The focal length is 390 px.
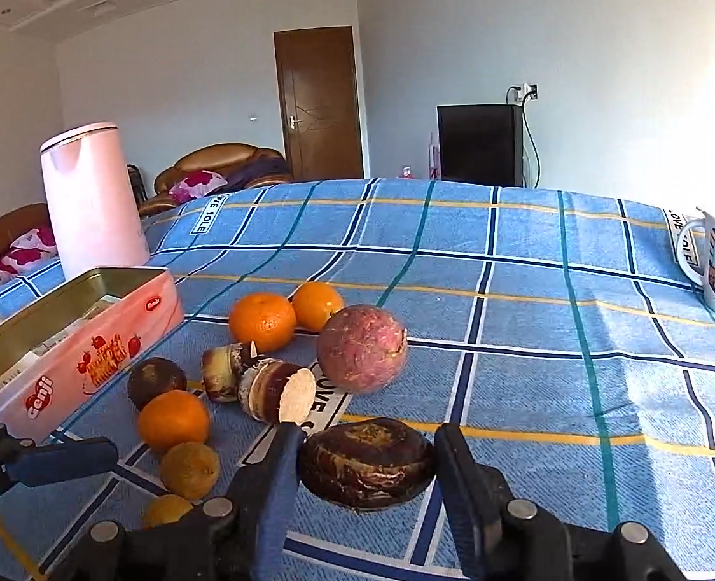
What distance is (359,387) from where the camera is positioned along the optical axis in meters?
0.203

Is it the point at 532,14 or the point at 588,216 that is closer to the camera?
the point at 588,216

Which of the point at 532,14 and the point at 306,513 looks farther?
the point at 532,14

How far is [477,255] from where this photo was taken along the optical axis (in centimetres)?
38.1

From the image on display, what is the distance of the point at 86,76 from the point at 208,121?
5.684 ft

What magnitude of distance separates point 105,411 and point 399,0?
11.540 ft

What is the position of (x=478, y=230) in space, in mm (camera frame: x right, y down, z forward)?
(129, -67, 405)

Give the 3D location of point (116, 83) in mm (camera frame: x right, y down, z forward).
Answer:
(-2725, -2444, 3370)

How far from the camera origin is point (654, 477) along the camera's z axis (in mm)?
126

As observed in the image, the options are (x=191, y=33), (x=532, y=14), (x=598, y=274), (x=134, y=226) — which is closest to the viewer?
(x=598, y=274)

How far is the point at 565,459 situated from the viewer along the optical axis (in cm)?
15.2

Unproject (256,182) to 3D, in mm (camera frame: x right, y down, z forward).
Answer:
(-920, -999, 3401)

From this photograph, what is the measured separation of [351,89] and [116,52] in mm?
2845

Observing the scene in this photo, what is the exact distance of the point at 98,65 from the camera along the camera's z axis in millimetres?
3201

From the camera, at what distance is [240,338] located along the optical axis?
0.256 m

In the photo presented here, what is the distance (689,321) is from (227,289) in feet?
1.420

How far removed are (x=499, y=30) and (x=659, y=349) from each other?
1978 millimetres

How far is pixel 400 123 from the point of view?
3.282 m

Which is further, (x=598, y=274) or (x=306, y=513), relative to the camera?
(x=598, y=274)

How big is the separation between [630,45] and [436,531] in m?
1.482

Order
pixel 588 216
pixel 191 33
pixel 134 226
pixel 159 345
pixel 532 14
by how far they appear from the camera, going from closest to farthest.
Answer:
pixel 159 345 < pixel 588 216 < pixel 134 226 < pixel 532 14 < pixel 191 33

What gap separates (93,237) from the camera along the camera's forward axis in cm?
42.7

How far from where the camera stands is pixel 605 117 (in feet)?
3.627
